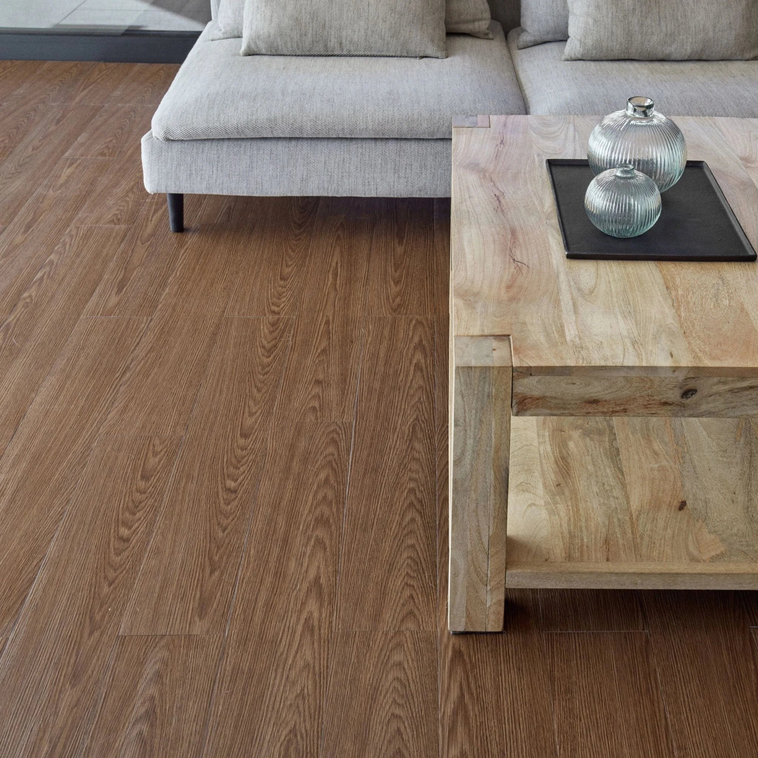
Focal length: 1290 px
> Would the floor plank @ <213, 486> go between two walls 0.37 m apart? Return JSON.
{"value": true}
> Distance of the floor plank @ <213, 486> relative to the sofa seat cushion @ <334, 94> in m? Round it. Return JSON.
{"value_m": 1.1}
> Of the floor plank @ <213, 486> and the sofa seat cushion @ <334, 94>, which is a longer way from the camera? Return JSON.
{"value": "sofa seat cushion"}
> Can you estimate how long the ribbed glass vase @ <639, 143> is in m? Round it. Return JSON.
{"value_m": 0.2}
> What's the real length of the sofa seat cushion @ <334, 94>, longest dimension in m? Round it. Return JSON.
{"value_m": 0.9}
